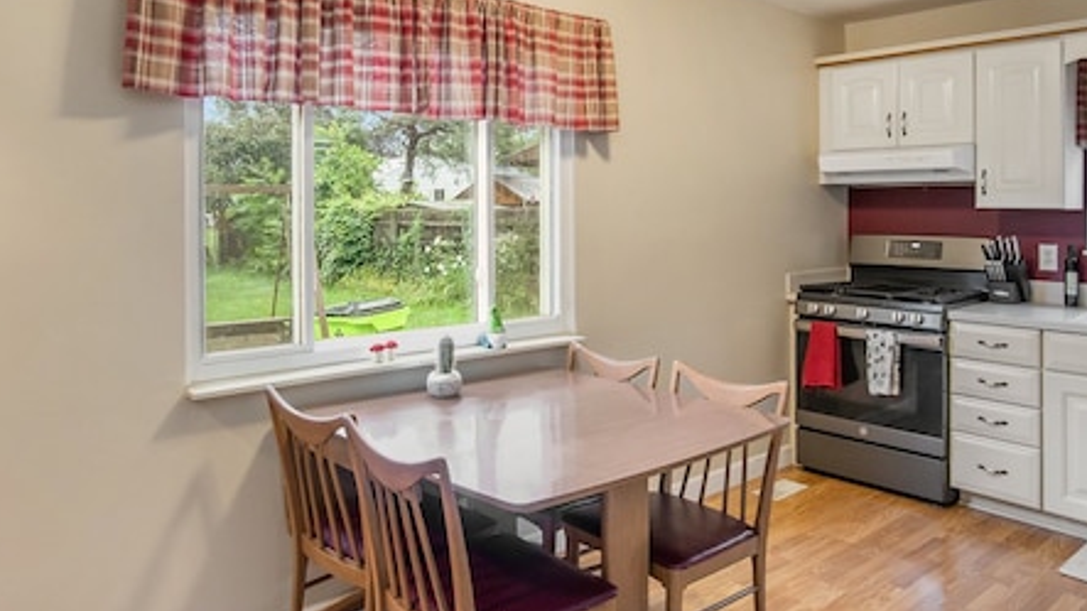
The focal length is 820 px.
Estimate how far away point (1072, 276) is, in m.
3.94
